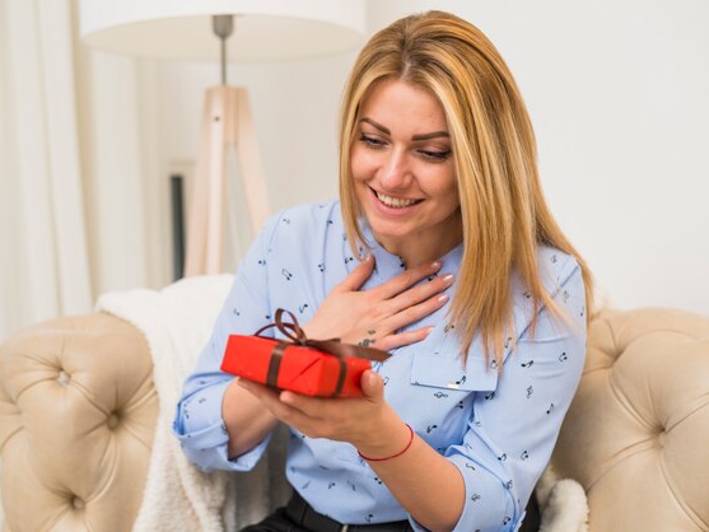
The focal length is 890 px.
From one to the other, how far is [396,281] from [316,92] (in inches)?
46.5

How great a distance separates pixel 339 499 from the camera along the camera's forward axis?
115 centimetres

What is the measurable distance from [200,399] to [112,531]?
23 centimetres

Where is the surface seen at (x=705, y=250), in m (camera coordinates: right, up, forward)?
(0.53, 0.02, 1.34)

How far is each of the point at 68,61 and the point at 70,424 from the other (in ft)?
3.35

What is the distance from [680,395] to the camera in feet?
3.45

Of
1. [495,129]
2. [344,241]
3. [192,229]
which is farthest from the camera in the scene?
[192,229]

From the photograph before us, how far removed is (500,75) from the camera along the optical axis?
1.03 metres

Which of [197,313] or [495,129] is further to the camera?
[197,313]

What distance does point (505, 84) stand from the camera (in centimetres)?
104

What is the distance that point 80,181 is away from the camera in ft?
6.58

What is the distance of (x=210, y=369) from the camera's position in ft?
4.00

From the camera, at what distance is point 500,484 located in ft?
3.28

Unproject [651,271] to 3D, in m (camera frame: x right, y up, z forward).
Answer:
(0.48, -0.01, 1.44)

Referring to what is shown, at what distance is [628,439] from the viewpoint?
1112 mm

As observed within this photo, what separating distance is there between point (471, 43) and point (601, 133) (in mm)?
564

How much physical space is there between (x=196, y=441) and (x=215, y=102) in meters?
0.83

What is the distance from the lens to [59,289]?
1.99 m

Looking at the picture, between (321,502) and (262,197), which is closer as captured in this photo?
(321,502)

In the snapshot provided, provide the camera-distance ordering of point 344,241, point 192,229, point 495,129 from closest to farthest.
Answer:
point 495,129
point 344,241
point 192,229

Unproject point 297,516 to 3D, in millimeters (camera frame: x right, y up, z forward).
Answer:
(-79, -346, 1223)

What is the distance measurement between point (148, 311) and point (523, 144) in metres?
0.61

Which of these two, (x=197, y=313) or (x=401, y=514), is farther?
(x=197, y=313)
